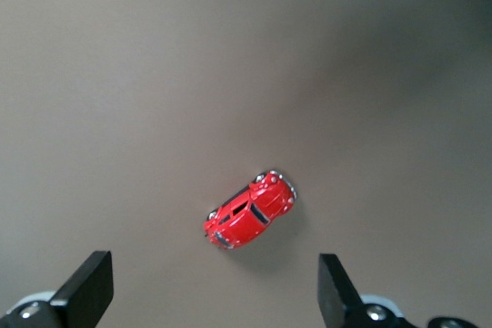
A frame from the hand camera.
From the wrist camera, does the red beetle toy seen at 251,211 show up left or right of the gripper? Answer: right
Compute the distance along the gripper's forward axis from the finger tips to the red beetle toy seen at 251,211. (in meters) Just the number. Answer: 0.176
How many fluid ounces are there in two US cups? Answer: 16 fluid ounces
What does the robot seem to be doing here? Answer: It seems to be lining up its open gripper to pick up a red toy car.
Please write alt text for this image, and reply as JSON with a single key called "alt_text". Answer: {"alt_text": "Overhead view of a small red toy car on a plain grey-brown surface, with two black gripper fingers at the bottom corners."}
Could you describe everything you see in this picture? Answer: A small red toy car sits on a plain grey-brown surface, seen from above. Two black gripper fingers reach in from the bottom corners, and a soft shadow darkens the upper right.
